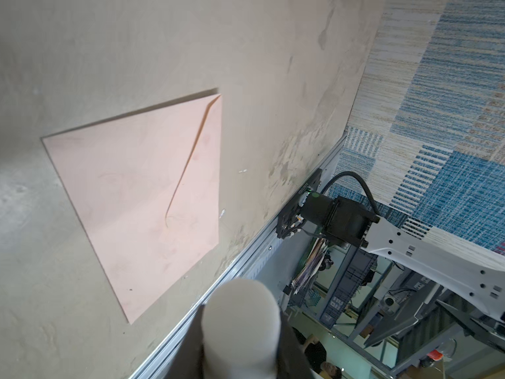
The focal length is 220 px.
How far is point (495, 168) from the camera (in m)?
0.506
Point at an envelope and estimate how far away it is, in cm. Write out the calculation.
Location: (148, 198)
Opposite edges: (85, 231), (219, 167)
Size in the image = √((219 − 85)² + (231 − 167)²) = 148 px
True size ≈ 10.9 cm
Distance = focal length × true size / size in the image = 220 × 10.9 / 148 = 16.2 cm
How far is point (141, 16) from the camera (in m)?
0.105
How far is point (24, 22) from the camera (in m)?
0.077
